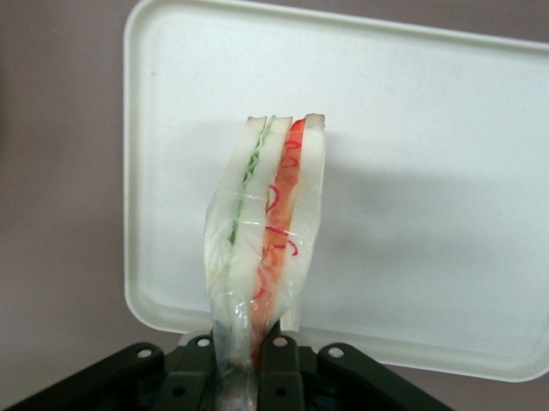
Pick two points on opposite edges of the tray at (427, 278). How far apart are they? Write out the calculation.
Real span ≈ 26.4 cm
Edge pixels: (316, 345), (363, 19)
Span in the image = √((363 − 316)² + (345 − 19)²) = 329 px
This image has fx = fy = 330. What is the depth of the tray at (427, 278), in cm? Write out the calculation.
Distance = focal length × real span ÷ span in the image = 330 × 26.4 ÷ 329 = 26.5 cm
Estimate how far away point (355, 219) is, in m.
0.268
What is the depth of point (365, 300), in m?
0.290
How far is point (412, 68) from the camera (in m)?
0.232
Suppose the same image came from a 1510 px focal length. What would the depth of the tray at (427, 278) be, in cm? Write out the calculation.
Distance = focal length × real span ÷ span in the image = 1510 × 26.4 ÷ 329 = 121.2 cm
